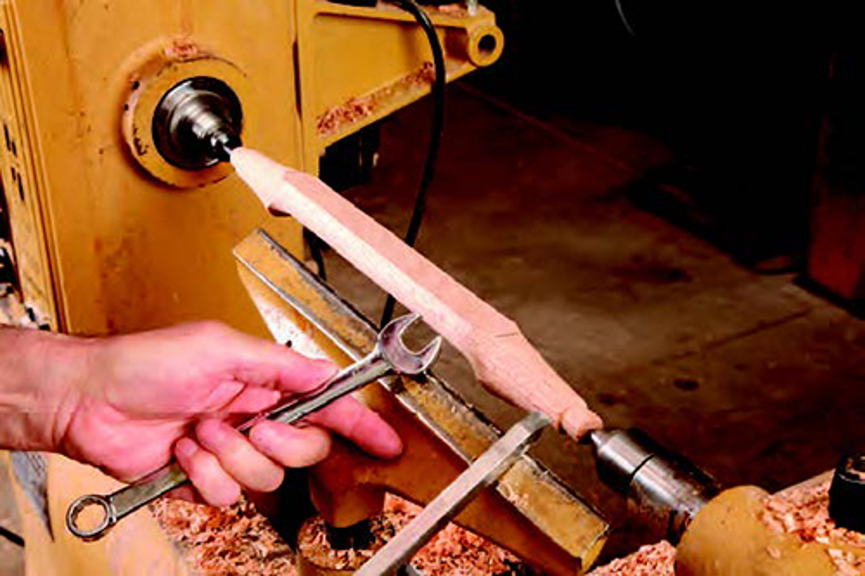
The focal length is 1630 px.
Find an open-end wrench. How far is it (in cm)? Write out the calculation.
Pixel: (284, 412)
Edge pixels: (70, 530), (440, 339)
Apparent size = √((440 − 70)² + (530 − 339)²) = 416 px
Actual size ≈ 18.5 cm
Distance = focal length × actual size / apparent size = 1630 × 18.5 / 416 = 72.5 cm
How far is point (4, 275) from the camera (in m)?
1.008
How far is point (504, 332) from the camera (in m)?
0.678
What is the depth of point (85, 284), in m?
0.891
